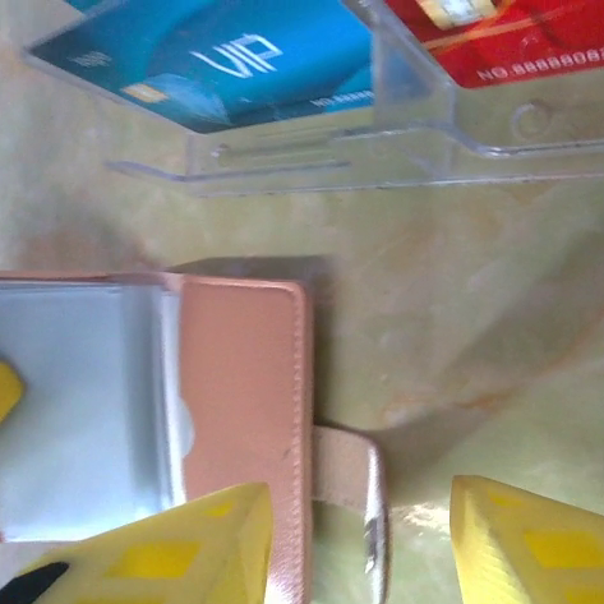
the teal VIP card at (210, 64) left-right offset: Left 1.3 in.
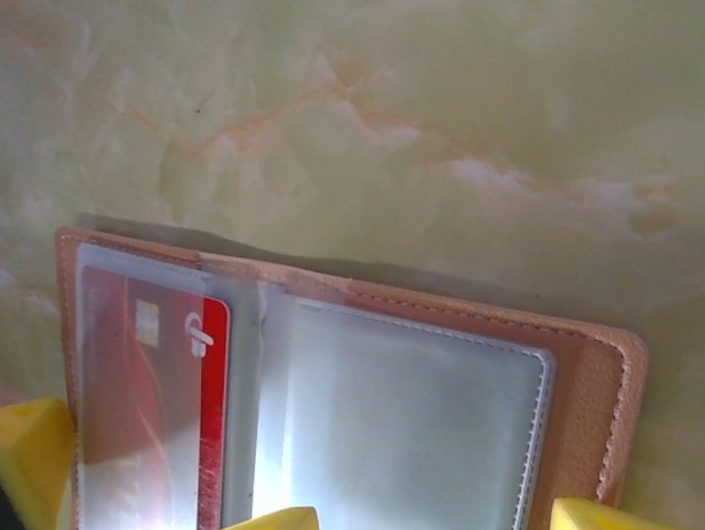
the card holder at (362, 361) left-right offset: Left 0.6 in.
